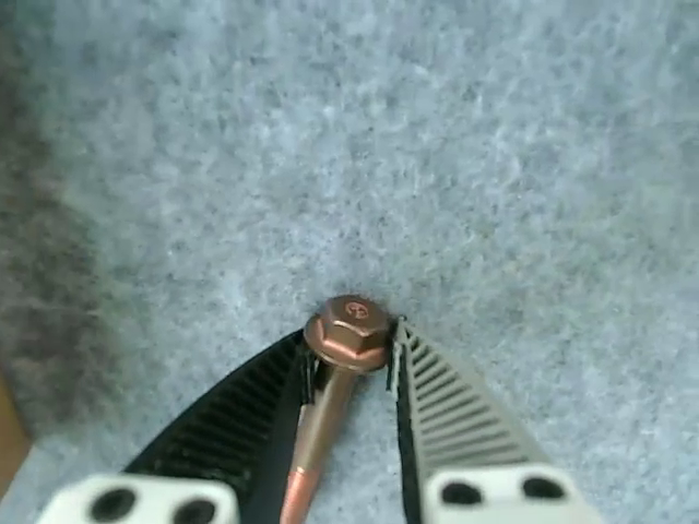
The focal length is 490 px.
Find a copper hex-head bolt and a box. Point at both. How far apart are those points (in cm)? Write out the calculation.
Copper hex-head bolt: at (347, 333), depth ≈ 11.0 cm
Box: at (15, 444), depth ≈ 12.0 cm
Difference in the image plane ≈ 8.6 cm
Depth difference = 12.0 - 11.0 = 1.0 cm
Straight-line distance = sqrt(difference in the image plane^2 + depth difference^2) = sqrt(8.6^2 + 1.0^2) = 8.7 cm
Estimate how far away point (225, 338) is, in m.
0.119
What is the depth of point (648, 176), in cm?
10.9
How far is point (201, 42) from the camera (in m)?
0.090
